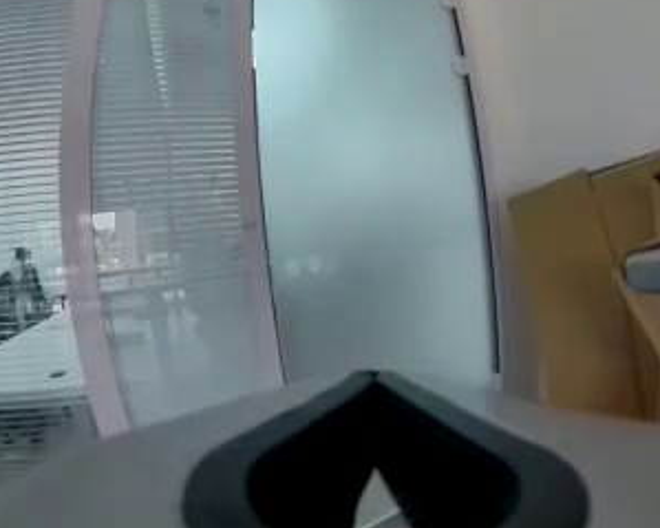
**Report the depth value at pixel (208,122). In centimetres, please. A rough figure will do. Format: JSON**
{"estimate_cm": 78}

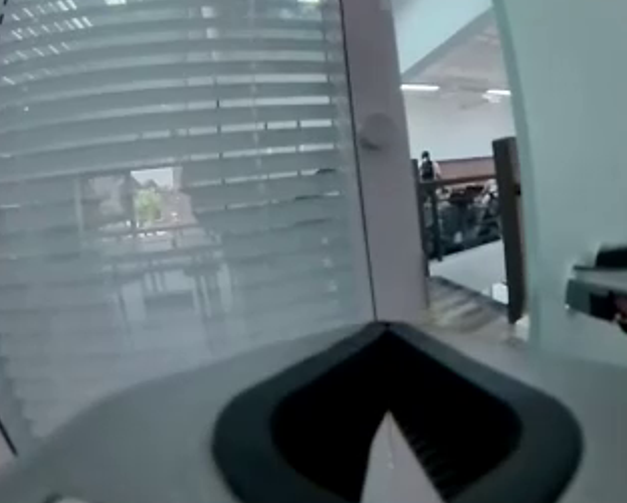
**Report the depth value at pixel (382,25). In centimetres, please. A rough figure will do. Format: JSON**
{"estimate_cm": 22}

